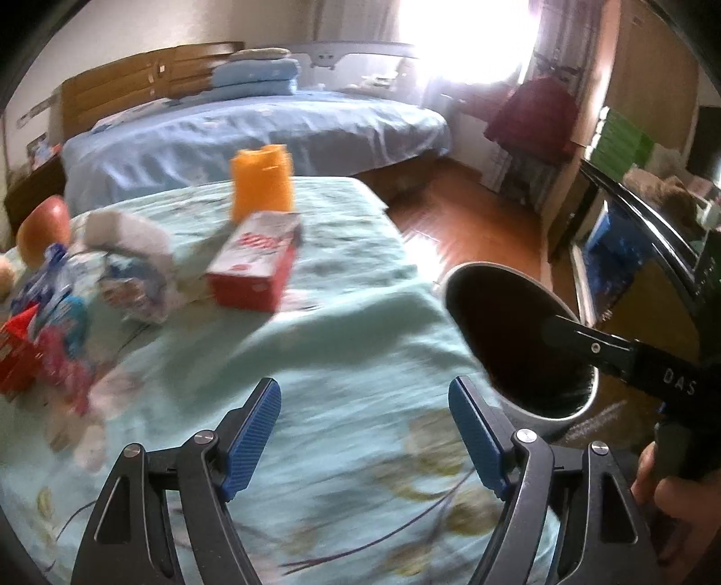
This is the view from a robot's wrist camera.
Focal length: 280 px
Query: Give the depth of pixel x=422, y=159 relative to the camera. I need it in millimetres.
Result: 1319
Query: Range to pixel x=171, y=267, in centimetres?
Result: 17.3
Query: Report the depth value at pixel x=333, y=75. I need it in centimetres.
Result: 153.9
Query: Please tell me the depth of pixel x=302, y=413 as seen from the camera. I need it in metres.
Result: 0.139
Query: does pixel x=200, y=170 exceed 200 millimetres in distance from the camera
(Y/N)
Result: Y.
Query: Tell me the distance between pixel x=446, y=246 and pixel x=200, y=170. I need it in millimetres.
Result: 1048
